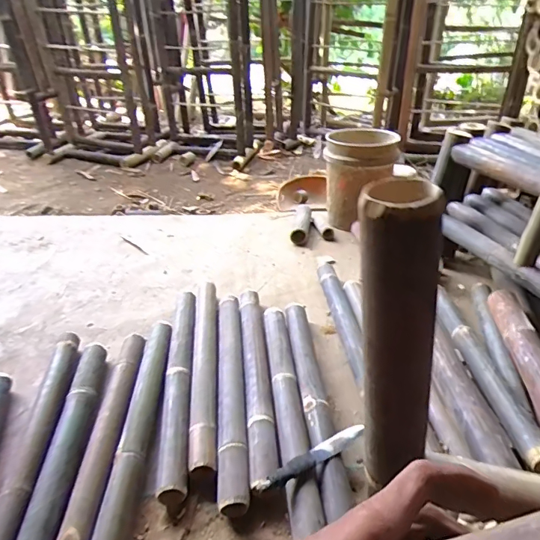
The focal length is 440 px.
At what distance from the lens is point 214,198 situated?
2605mm

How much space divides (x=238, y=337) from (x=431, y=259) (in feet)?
2.863

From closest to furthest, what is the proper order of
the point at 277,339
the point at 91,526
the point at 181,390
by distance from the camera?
the point at 91,526
the point at 181,390
the point at 277,339

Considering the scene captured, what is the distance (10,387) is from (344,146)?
4.500 ft

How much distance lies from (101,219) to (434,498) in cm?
184.9

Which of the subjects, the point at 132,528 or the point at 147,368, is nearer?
the point at 132,528

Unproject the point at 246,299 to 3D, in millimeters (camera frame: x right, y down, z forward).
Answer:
(-71, 89, 1327)

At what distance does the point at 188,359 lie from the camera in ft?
3.690

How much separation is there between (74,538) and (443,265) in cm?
132.9

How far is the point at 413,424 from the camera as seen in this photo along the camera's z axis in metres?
0.420

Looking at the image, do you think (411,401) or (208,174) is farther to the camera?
(208,174)

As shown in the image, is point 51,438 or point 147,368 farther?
point 147,368

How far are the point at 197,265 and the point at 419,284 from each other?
1.299m

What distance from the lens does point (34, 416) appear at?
3.155ft

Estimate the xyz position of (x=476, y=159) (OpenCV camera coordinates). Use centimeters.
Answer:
(56.3, -30.0, 120.3)

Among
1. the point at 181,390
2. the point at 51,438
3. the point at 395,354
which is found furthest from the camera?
the point at 181,390

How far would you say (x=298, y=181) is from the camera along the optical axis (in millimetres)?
2645

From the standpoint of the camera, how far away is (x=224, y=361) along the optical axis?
44.01 inches

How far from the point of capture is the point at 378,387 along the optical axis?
0.404m

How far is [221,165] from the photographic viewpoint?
287.2 centimetres

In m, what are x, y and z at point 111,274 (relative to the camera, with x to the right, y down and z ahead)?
(-0.534, 0.016, 1.487)

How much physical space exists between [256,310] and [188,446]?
1.548ft

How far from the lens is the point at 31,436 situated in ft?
3.048
